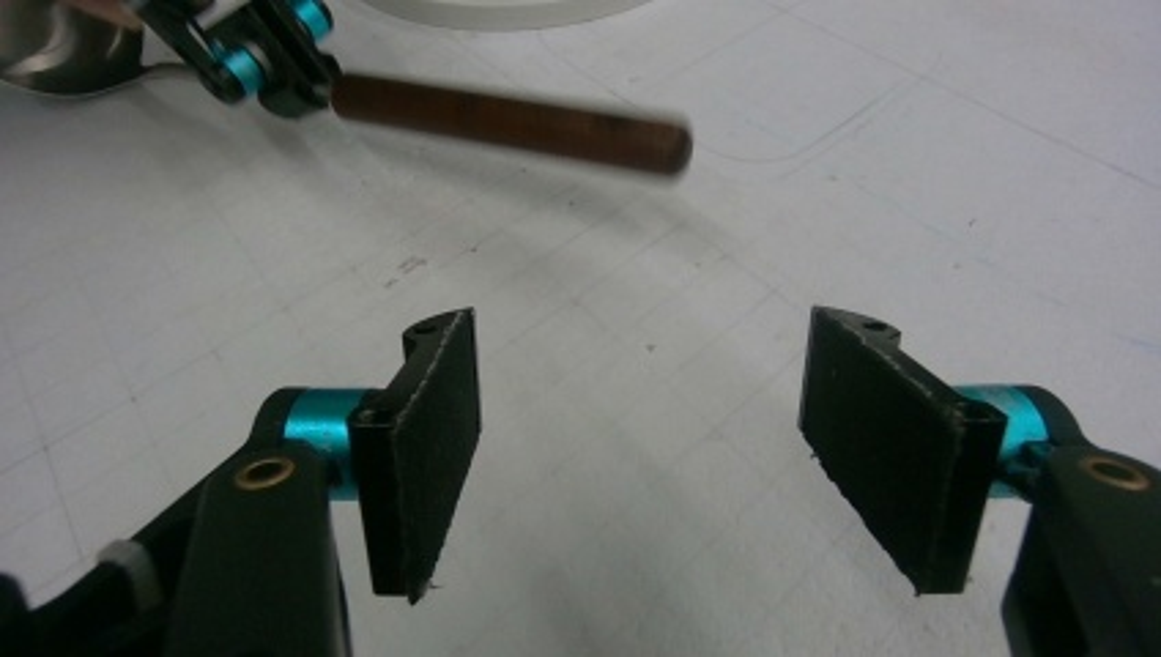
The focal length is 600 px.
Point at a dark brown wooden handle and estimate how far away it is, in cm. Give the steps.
Position in the image: (631, 143)
Opposite edges: (508, 143), (515, 99)
Apparent span = sqrt((515 - 508)^2 + (143 - 99)^2) = 45 px
Actual span: about 1.3 cm
Distance from the camera = focal length * actual span / apparent span = 600 * 1.3 / 45 = 17.3 cm
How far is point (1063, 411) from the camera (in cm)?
7.5
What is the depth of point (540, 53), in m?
0.26
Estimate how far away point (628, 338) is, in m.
0.18
